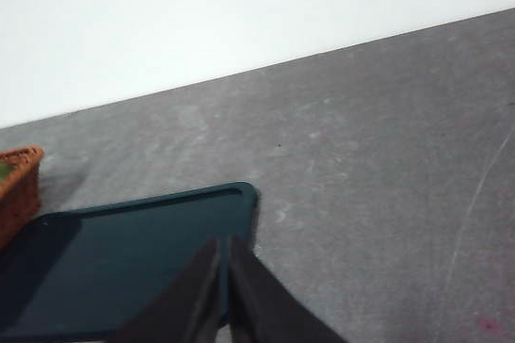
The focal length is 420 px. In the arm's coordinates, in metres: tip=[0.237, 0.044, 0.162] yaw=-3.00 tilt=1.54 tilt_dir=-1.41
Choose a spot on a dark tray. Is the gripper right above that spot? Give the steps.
Dark tray: at (102, 268)
Where the gripper would land: below the picture
Offset right in the picture ≈ -0.156 m
Offset up in the picture ≈ 0.199 m
Picture right, in the arm's axes = (cos(yaw), sin(yaw)) = (cos(-3.00), sin(-3.00)) = (-0.990, -0.141)
Picture up, in the arm's axes = (-sin(yaw), cos(yaw)) = (0.141, -0.990)
Move = offset right · picture right + offset up · picture up = -0.156 · (-0.990, -0.141) + 0.199 · (0.141, -0.990) = (0.182, -0.175) m
Target = tip + move = (0.237, 0.044) + (0.182, -0.175) = (0.419, -0.131) m
Distance to move = √(0.182² + (-0.175)²) = 0.252 m
Lined up (within 0.02 m)? 0.252 ≥ 0.02, so no
